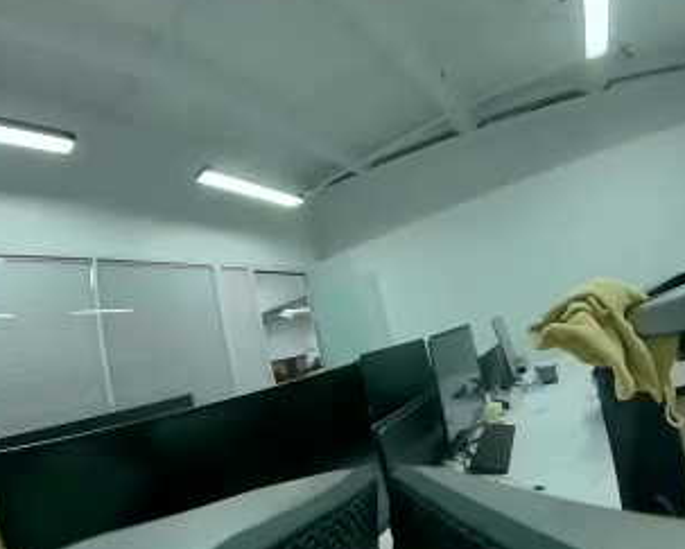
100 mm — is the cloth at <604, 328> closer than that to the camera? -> no
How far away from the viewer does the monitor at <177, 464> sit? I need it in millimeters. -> The camera sees the monitor at <177, 464> at a depth of 378 mm.
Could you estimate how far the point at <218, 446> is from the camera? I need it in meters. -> From the viewpoint of this photo, the point at <218, 446> is 0.426 m away.
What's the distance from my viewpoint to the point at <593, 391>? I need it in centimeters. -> Relative to the camera, the point at <593, 391> sits at a depth of 136.8 cm.
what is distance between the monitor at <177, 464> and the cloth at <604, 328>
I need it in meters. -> Between the monitor at <177, 464> and the cloth at <604, 328>, the distance is 0.487 m.
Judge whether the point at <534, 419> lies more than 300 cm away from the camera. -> no
